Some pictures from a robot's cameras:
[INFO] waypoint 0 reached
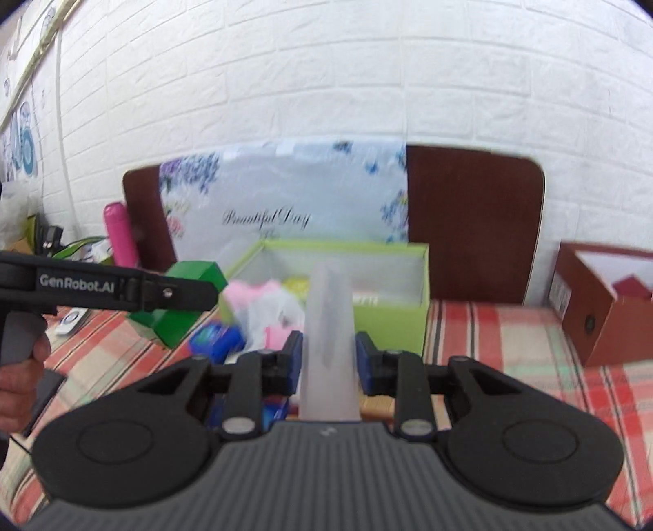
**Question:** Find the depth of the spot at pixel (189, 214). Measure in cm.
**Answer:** 55 cm

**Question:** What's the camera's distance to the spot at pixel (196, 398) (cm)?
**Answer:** 7 cm

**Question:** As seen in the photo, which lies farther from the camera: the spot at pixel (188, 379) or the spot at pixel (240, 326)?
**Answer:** The spot at pixel (240, 326)

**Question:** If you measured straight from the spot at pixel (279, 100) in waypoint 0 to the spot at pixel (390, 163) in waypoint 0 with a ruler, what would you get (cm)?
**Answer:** 21 cm

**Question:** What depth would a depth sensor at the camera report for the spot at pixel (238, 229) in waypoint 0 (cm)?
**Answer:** 53 cm

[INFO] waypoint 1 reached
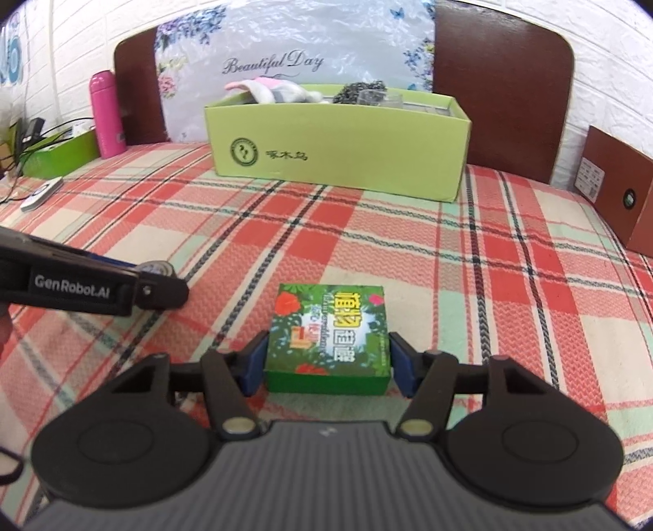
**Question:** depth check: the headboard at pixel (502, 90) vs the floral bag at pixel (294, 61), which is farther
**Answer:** The floral bag

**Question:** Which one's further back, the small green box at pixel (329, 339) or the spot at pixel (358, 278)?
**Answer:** The spot at pixel (358, 278)

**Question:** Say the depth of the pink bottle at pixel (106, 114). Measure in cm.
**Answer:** 44 cm

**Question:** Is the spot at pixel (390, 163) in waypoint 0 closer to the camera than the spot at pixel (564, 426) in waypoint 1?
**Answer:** No

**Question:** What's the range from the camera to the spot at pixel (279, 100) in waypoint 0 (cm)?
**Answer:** 43 cm

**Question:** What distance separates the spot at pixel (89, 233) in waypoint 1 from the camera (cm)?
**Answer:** 26 cm

